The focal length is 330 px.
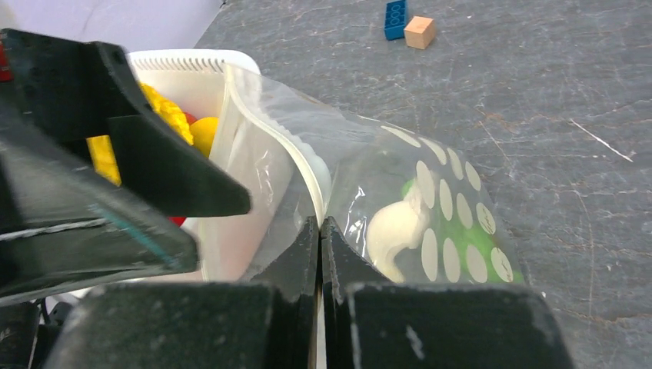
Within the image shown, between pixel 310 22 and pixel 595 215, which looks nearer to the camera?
pixel 595 215

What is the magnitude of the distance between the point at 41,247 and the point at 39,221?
11 mm

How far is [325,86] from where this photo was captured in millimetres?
512

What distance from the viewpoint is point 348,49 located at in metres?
0.534

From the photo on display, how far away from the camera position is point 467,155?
37.5 cm

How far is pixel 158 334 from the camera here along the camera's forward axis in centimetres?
3.1

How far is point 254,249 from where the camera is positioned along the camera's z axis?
1.308ft

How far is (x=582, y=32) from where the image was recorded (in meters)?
0.397

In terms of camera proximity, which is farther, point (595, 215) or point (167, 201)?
point (595, 215)

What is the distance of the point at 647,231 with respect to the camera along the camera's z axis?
28.4cm

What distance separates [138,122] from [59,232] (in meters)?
0.076

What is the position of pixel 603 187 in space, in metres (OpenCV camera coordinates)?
(0.263, 0.002, 0.311)

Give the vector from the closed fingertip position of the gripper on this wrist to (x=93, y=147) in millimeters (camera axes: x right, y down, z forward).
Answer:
(-126, -38, 32)

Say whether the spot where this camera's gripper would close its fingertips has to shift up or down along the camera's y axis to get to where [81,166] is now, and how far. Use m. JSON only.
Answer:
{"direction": "up", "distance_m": 0.024}

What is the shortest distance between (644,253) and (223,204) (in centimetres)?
34.1

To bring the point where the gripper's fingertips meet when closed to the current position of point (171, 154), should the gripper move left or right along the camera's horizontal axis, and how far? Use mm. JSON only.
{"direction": "left", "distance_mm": 81}

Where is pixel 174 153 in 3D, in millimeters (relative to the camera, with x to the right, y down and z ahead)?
(-81, -17, 179)

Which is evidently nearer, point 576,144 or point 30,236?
point 30,236

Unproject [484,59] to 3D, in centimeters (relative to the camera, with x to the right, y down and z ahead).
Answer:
(20.8, -16.4, 43.0)

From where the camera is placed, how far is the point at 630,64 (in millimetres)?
358

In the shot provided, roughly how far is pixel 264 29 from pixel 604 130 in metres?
0.572

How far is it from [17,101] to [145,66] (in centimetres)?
35.9

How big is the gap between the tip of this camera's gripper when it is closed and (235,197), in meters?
0.060

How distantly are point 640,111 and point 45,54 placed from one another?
18.96 inches

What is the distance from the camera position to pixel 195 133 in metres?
0.459

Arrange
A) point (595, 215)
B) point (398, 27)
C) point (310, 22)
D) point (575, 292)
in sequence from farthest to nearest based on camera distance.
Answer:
1. point (310, 22)
2. point (398, 27)
3. point (595, 215)
4. point (575, 292)

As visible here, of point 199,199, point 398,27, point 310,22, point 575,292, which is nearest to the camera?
point 199,199
